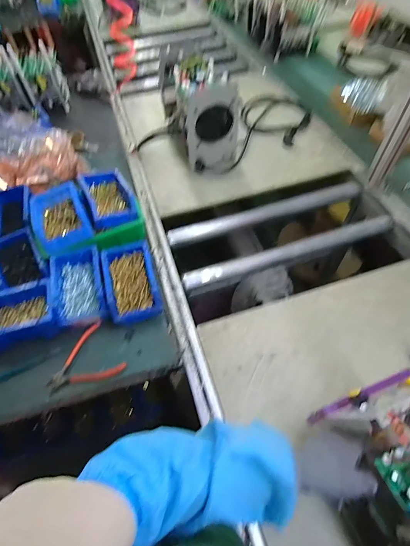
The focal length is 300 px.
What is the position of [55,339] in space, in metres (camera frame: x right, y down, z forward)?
(-0.312, 0.140, 0.637)

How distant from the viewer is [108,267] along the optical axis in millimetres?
661

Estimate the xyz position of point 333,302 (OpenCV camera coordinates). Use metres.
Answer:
(0.288, 0.066, 0.682)

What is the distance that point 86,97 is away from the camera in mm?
1265

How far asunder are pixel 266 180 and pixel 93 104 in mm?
820

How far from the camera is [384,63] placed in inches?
50.87

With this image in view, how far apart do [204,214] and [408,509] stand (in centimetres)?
70.9

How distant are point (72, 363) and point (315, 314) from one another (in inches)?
20.25

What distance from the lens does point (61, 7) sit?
72.76 inches

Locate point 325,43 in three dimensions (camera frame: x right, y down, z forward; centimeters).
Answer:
(55.7, -105.9, 140.3)

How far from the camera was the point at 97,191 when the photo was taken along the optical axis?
2.527 feet

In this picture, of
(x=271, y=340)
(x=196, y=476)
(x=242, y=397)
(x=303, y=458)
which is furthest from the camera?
(x=271, y=340)

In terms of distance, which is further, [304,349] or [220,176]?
[220,176]

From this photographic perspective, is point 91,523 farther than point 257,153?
No

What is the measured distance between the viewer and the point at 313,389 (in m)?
0.58

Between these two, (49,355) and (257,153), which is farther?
(257,153)

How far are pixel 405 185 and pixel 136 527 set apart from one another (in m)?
0.99

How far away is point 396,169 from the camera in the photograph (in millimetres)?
900

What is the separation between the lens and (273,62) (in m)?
1.40

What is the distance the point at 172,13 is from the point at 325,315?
2.04m

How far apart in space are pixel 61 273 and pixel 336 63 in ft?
4.81

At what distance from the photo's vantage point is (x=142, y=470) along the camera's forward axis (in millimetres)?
301

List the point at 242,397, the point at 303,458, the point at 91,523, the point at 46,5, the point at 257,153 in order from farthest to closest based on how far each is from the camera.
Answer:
the point at 46,5
the point at 257,153
the point at 242,397
the point at 303,458
the point at 91,523
